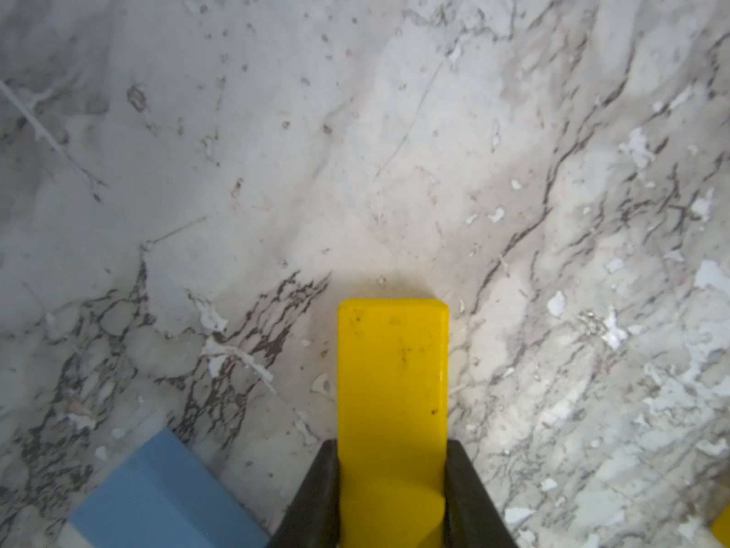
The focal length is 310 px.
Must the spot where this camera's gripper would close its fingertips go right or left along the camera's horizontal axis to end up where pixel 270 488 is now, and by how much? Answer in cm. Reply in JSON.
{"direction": "left", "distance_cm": 3.8}

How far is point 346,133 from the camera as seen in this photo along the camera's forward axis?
0.309 feet

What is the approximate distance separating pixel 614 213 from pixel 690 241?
0.082 feet

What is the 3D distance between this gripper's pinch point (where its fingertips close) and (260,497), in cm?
4.8

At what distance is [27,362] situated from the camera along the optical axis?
0.109 m

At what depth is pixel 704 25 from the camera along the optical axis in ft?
0.273

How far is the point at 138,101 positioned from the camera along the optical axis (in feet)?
0.324

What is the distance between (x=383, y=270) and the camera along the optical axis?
0.097 meters

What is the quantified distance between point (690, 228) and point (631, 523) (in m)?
0.093

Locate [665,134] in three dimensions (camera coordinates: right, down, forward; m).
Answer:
(0.090, -0.039, 0.086)

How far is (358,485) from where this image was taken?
0.251ft

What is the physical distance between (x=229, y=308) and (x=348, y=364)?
4.8cm

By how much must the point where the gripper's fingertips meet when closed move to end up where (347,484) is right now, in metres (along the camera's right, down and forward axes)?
(-0.011, -0.002, -0.017)

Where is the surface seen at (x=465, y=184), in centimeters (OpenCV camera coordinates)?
(3.1, -2.5, 9.2)

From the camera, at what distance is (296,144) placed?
0.314 feet

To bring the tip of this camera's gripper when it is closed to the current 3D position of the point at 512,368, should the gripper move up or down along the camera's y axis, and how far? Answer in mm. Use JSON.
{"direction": "up", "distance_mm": 24}

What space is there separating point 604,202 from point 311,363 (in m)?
0.103

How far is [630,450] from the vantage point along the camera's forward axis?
3.70 inches

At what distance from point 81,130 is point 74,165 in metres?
0.010

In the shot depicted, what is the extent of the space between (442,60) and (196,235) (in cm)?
9.0

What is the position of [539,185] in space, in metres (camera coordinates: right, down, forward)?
(0.054, -0.025, 0.090)

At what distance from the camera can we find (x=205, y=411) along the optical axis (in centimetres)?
10.5
